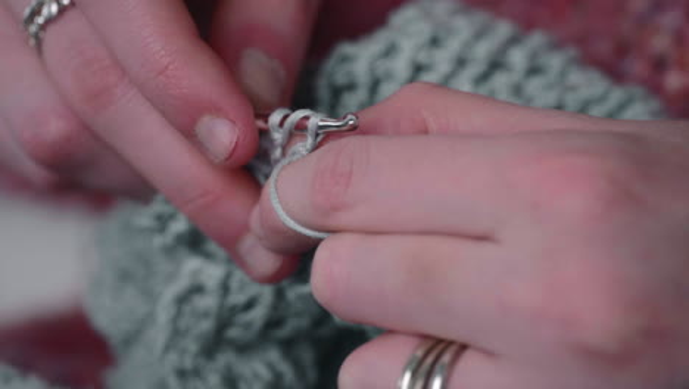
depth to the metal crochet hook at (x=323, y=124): 7.3 inches.
